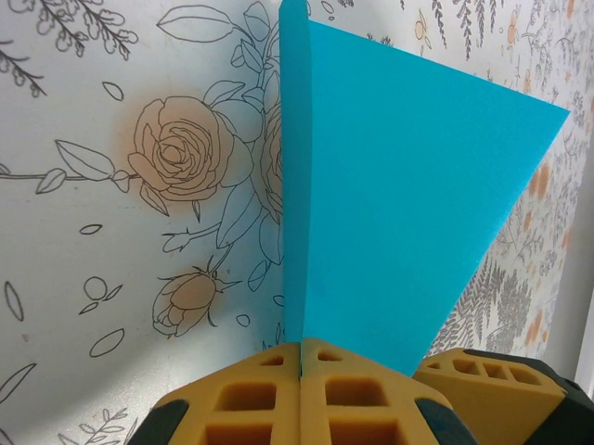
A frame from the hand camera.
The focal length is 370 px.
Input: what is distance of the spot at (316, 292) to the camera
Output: About 10 cm.
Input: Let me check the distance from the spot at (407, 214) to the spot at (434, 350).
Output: roughly 17 cm
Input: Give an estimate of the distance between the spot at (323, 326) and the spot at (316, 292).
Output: It comes to 1 cm.
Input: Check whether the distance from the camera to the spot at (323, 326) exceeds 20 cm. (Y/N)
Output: N
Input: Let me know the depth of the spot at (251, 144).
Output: Approximately 11 cm.
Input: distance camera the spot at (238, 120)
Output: The spot at (238, 120) sits about 10 cm away.
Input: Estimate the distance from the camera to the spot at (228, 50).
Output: Depth: 9 cm.
